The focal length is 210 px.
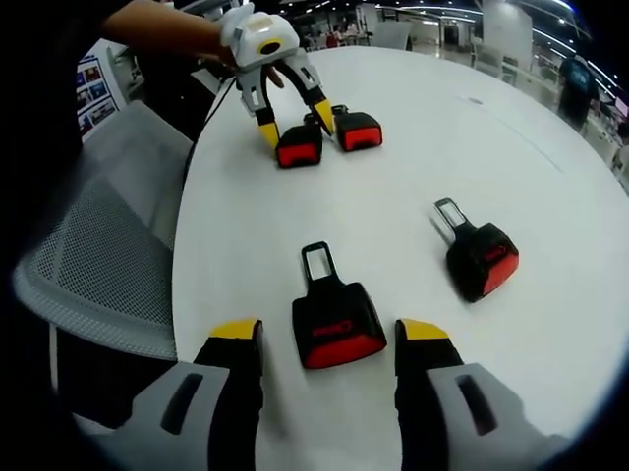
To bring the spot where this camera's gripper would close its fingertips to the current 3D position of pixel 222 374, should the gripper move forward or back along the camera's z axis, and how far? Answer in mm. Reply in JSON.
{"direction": "back", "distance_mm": 68}

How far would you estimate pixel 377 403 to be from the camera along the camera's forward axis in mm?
93

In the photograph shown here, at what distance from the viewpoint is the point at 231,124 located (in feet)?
1.338

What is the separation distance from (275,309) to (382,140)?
222mm

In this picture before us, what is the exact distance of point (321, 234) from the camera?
0.578 ft

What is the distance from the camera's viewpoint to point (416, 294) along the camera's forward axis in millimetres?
131

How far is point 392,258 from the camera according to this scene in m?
0.151

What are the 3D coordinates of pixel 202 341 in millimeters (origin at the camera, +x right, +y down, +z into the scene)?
(-97, 90, 134)

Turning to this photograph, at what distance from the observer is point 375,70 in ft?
1.727

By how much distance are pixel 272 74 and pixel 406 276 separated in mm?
322

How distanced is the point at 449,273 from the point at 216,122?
59.9 cm

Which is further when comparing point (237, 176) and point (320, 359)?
point (237, 176)

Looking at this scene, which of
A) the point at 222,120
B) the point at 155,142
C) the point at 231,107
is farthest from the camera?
the point at 231,107

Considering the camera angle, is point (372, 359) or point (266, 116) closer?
point (372, 359)

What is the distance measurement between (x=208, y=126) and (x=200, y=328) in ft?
1.744

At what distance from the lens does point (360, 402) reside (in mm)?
95

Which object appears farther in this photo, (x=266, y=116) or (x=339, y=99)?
(x=339, y=99)

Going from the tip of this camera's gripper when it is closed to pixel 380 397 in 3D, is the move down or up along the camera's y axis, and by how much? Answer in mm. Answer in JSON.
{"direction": "down", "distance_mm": 41}

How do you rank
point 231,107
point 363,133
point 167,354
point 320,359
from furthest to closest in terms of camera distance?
point 231,107
point 363,133
point 167,354
point 320,359

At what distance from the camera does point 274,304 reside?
0.480 ft

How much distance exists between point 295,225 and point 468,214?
163 mm

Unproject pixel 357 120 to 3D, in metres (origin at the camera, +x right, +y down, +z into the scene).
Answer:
(0.047, -0.143, 0.235)

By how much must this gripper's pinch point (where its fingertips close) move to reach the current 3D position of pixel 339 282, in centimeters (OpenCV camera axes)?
(0.8, -3.1, 0.3)

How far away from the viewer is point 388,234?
164 mm

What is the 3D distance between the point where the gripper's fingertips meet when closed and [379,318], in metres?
0.036

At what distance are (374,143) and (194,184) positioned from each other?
269 millimetres

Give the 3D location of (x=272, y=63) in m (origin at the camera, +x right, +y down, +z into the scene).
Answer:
(-0.062, -0.221, 0.200)
